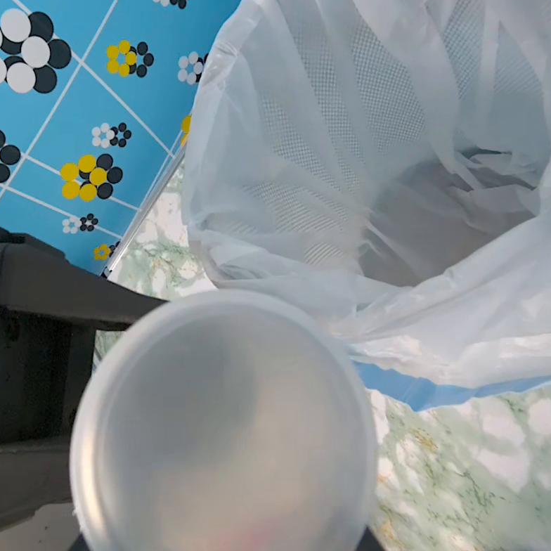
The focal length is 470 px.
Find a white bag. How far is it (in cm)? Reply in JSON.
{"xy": [431, 161], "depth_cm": 44.9}
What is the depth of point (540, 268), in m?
0.191
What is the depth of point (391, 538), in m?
0.420
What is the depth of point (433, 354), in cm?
24.8
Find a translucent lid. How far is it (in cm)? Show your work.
Pixel: (281, 499)
Endpoints: (70, 459), (374, 459)
Size in pixels = 374 − 70 = 304 px
Real size ≈ 5.3 cm
Depth = focal length × real size / size in pixels = 470 × 5.3 / 304 = 8.2 cm
